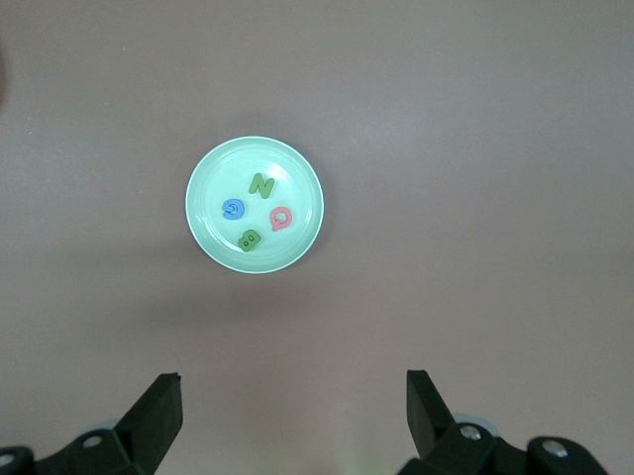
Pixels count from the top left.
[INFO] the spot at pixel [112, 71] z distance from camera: 21.3 inches
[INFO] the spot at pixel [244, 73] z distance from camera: 21.5 inches
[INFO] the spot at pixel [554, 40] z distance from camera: 21.7 inches
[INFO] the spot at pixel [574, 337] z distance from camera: 24.6 inches
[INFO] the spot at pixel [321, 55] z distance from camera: 21.5 inches
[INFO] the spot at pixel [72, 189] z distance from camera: 22.2 inches
